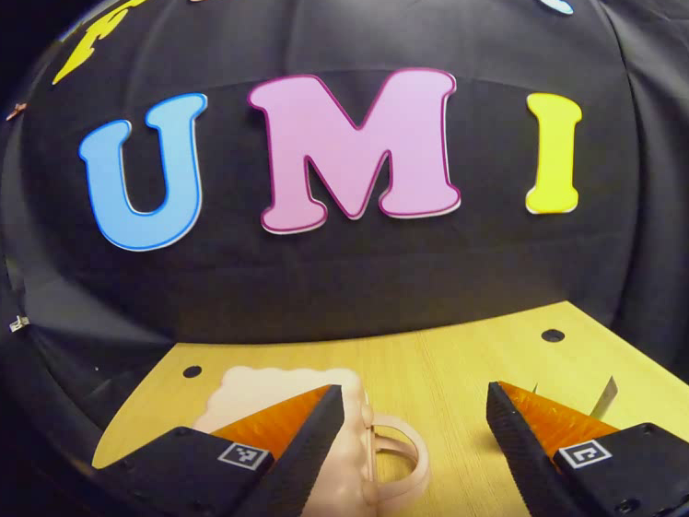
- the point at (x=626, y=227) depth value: 0.47 meters
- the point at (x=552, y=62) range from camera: 0.35 meters
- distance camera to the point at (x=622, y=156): 0.41 meters
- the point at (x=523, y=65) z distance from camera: 0.36 meters
